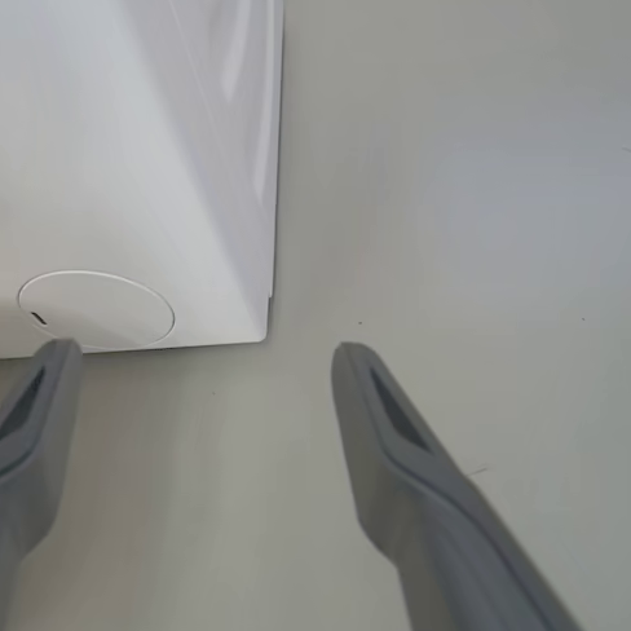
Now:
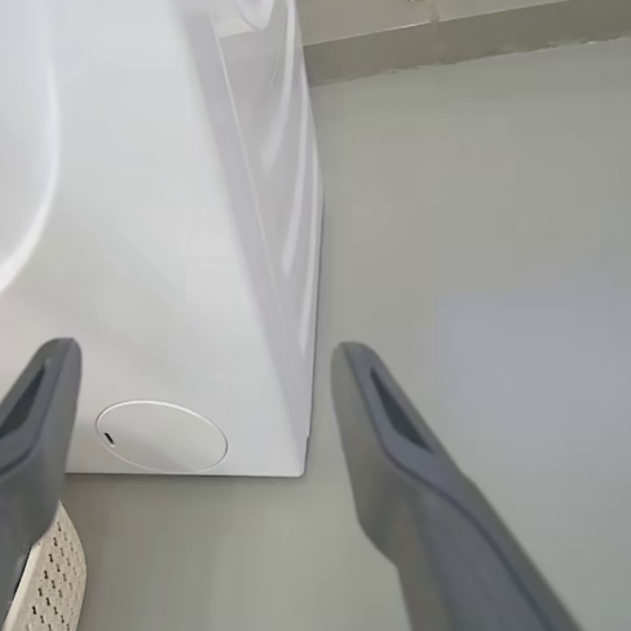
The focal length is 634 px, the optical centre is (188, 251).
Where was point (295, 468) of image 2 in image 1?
[256, 333]
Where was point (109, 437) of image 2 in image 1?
[38, 317]
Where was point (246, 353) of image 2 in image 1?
[178, 206]
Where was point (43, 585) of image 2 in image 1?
out of view
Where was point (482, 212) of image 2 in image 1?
[469, 18]
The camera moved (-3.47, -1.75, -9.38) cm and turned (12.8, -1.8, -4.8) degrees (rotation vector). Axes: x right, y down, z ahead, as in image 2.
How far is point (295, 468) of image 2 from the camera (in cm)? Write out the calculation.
Match in image 1: (256, 333)
Lens distortion: small
With the camera's turn undone = (256, 333) rotated by (-12.8, 1.8, 4.8) degrees = (267, 491)
Shift in x = 267 − 295 = -28 px
Pixels from centre = 267 − 188 = 79 px
Depth = (focal length × move right − pixels from centre × move ahead) ÷ shift = (634 × (-3.47) − 79 × (-9.38)) ÷ (-28) = (-2199.98 − (-741.02)) ÷ (-28) = -1458.96 ÷ (-28) = 52.1 cm
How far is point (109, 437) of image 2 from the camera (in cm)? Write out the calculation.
Match in image 1: (38, 317)
Lens distortion: small
With the camera's turn undone = (38, 317) rotated by (-12.8, 1.8, 4.8) degrees = (41, 452)
Shift in x = 41 − 109 = -68 px
Pixels from centre = 41 − 188 = -147 px
Depth = (focal length × move right − pixels from centre × move ahead) ÷ shift = (634 × (-3.47) − (-147) × (-9.38)) ÷ (-68) = (-2199.98 − 1378.86) ÷ (-68) = -3578.84 ÷ (-68) = 52.6 cm
